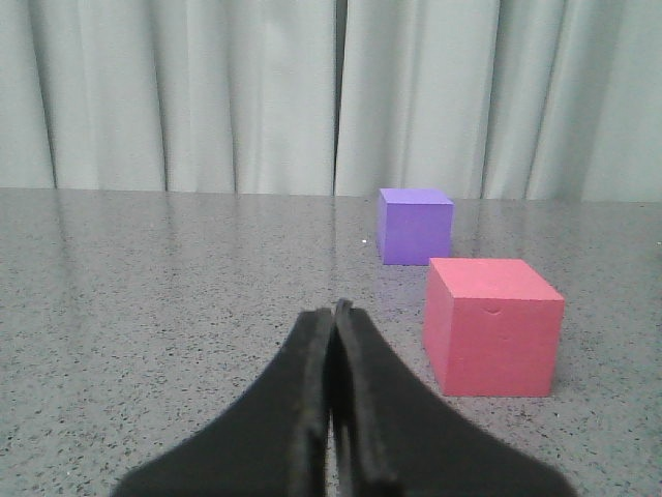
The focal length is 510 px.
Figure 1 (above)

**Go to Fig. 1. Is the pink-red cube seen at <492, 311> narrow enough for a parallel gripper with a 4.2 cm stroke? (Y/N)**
N

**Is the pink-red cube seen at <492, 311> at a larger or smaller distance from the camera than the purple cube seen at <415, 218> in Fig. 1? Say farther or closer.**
Closer

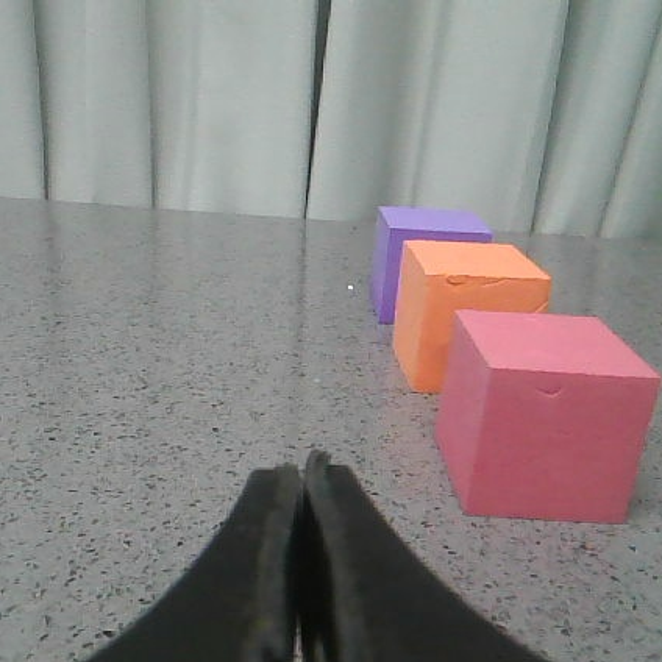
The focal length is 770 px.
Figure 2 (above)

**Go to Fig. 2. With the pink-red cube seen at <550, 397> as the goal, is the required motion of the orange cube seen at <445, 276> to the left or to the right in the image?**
Right

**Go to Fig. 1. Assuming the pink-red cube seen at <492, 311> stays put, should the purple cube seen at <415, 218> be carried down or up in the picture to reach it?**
Down

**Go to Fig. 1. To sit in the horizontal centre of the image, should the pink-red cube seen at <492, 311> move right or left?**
Left

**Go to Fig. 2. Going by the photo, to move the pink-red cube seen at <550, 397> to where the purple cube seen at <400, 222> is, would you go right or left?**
Left

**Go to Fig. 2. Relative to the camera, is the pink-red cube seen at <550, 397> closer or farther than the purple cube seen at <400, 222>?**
Closer

